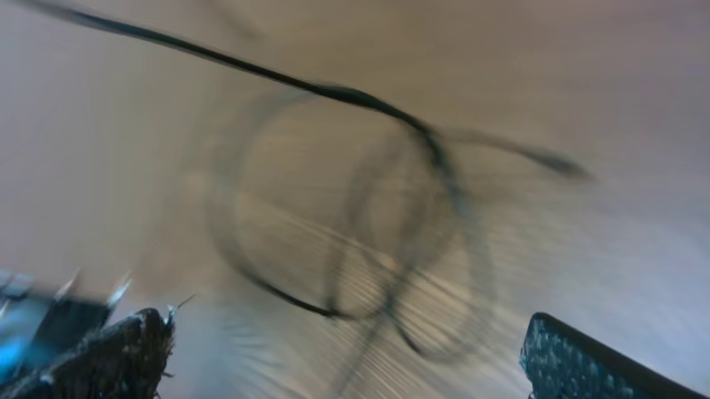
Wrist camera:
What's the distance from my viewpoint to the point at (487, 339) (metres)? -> 0.275 metres or so.
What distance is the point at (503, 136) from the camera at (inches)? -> The point at (503, 136) sits about 13.0 inches away.
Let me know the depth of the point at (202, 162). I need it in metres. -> It's roughly 0.841 metres from the lens.
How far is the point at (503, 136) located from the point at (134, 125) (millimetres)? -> They're about 860 millimetres apart.
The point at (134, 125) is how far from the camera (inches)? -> That's 34.1 inches.
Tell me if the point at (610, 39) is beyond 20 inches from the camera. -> No
